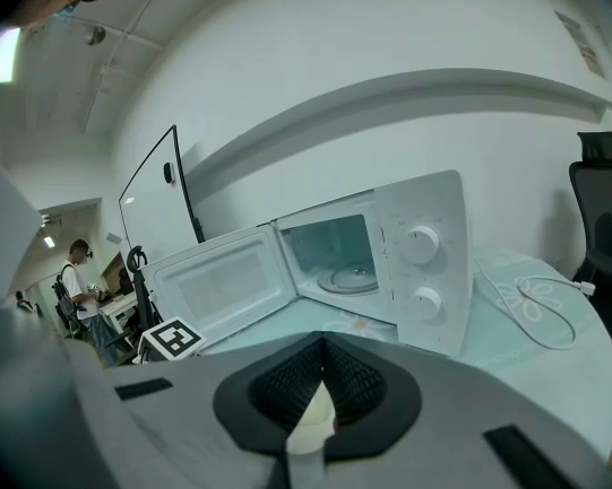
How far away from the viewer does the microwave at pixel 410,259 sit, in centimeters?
around 16.5 centimeters
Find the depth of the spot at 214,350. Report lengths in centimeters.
around 37.4 centimeters
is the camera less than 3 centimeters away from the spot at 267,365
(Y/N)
N
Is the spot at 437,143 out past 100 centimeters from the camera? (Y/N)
N
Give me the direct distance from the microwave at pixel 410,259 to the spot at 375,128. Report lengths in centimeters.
around 80.6 centimeters
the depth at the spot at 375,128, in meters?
around 0.685 meters
